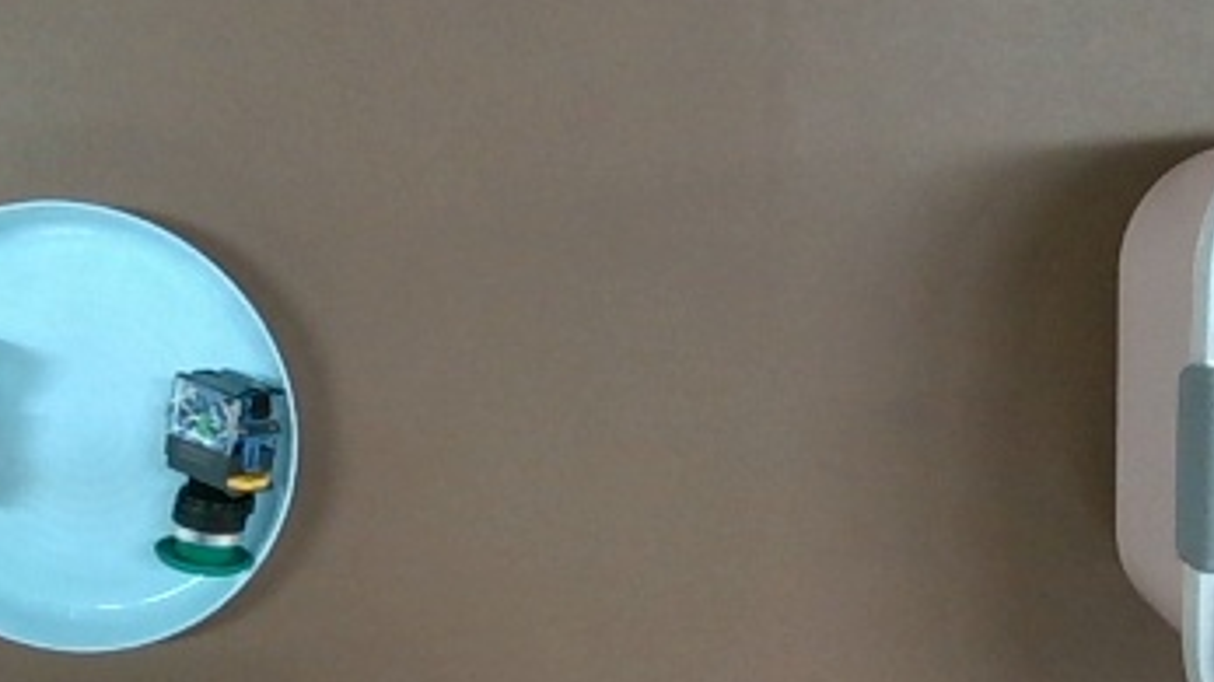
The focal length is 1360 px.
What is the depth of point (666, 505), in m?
0.575
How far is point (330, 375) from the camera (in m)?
0.563
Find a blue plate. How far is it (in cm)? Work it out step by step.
Location: (89, 302)
Opposite edges: (68, 204), (68, 648)
Size in pixels = 648 − 204 = 444 px
True size ≈ 18.4 cm
Depth = focal length × true size ÷ size in pixels = 1360 × 18.4 ÷ 444 = 56.4 cm
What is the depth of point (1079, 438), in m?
0.569
